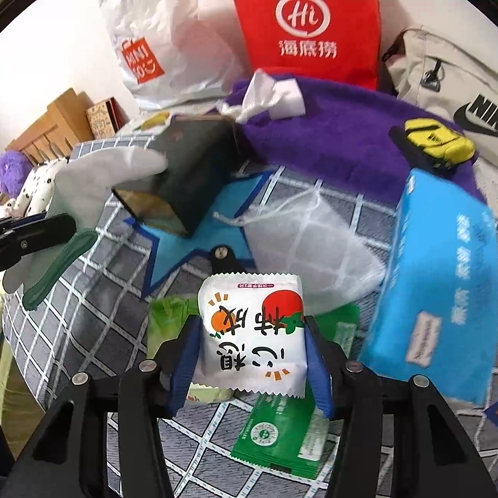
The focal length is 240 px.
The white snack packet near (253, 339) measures 48mm across.
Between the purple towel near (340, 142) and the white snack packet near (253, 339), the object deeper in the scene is the purple towel.
